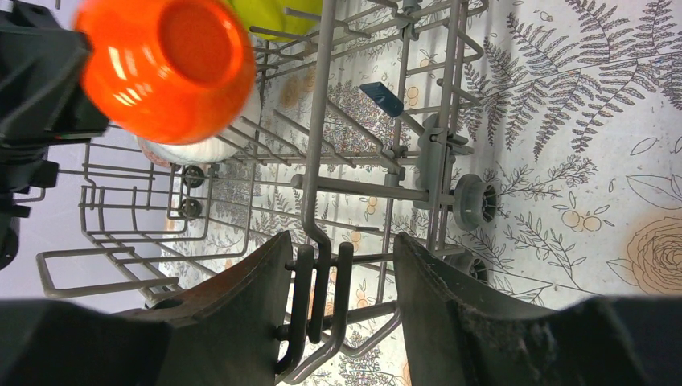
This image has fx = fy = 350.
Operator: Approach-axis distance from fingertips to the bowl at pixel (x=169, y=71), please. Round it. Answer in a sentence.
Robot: Ignoring sideways offset, the bowl at pixel (x=169, y=71) is ahead of the fingertips along the approach axis by 9 cm.
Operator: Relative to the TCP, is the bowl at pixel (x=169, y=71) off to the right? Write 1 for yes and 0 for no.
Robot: 0
